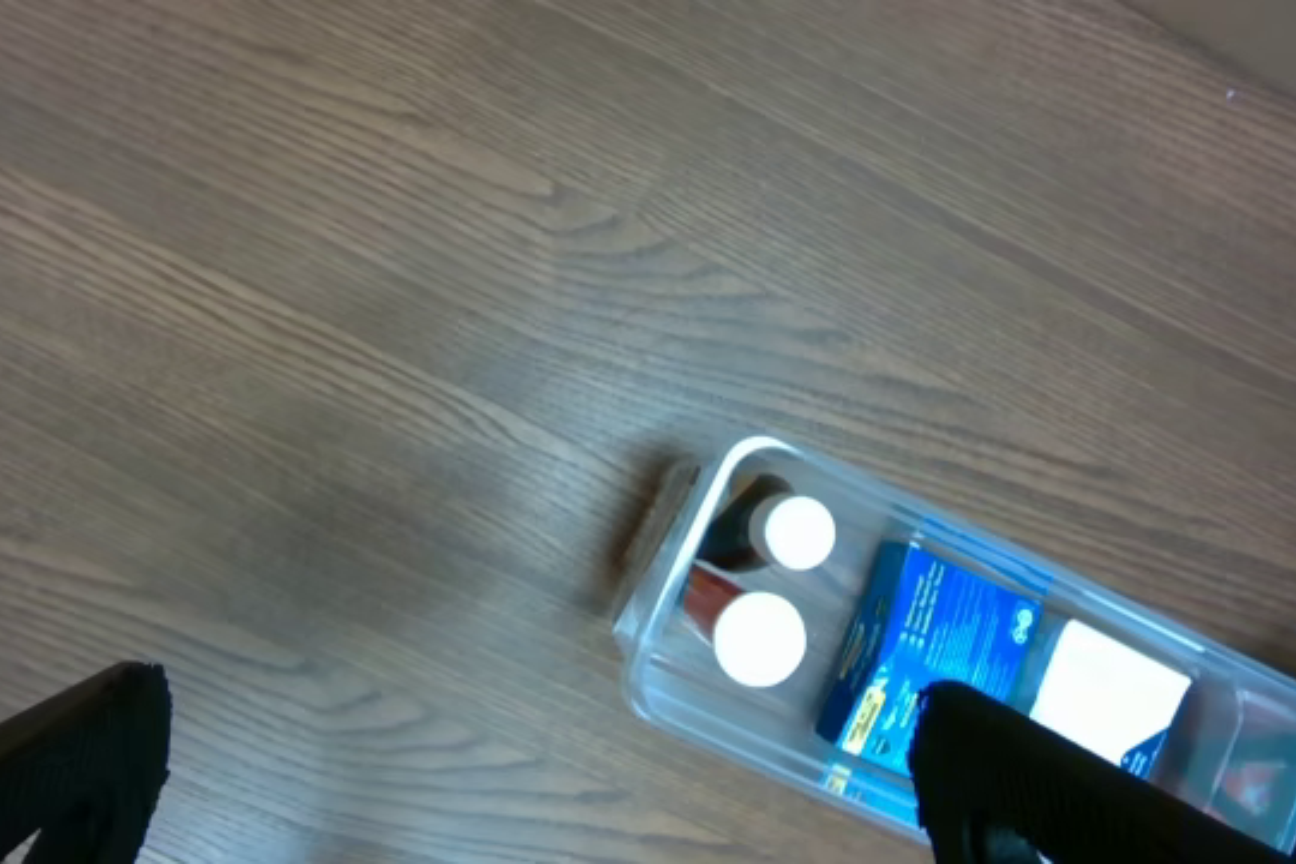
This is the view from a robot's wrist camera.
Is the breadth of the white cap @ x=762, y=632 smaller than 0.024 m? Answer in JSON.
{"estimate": false}
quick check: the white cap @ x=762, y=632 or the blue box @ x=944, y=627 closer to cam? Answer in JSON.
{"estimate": "white cap"}
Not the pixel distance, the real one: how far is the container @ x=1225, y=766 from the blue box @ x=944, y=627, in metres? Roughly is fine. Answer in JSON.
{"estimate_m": 0.15}
